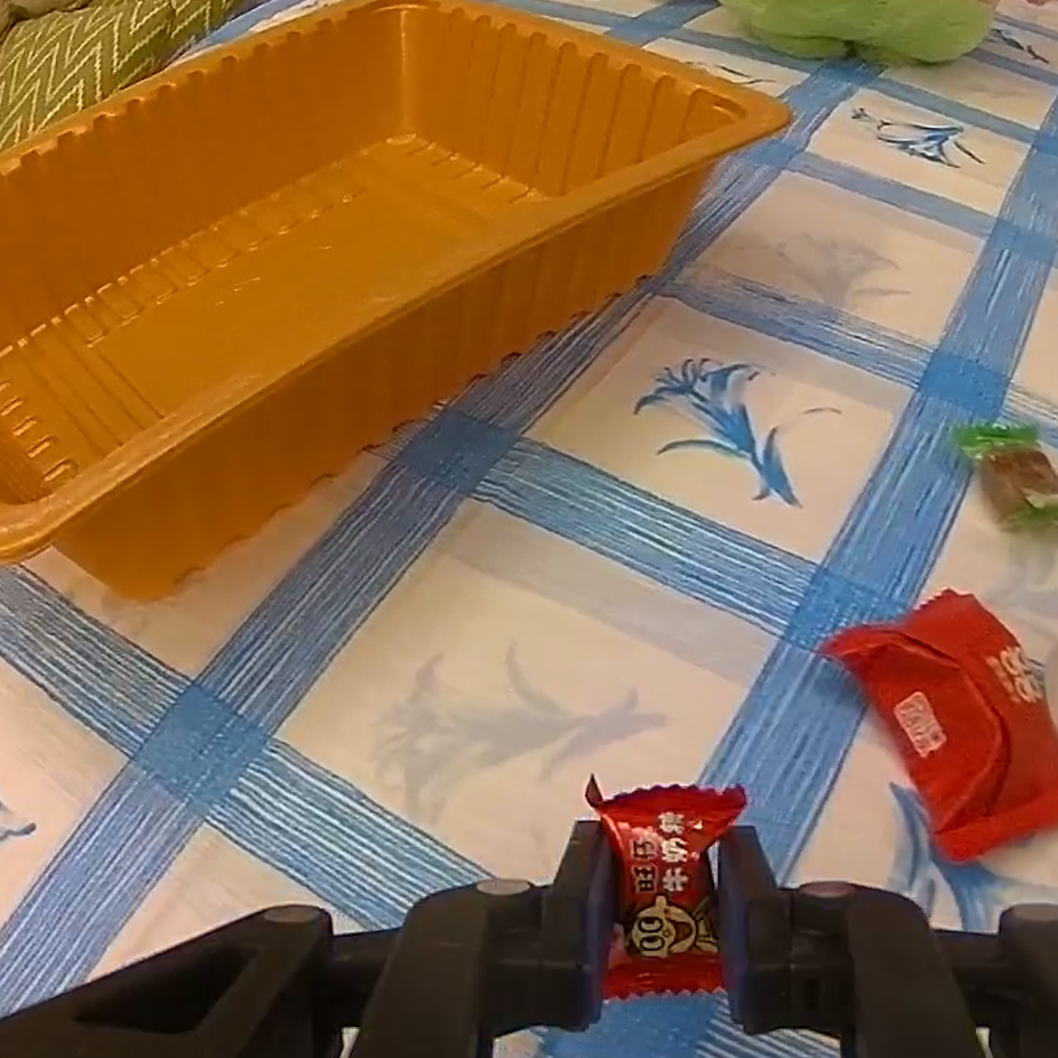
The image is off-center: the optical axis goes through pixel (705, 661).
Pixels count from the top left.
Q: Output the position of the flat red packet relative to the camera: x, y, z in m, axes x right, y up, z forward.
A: (0.066, -0.025, 0.207)
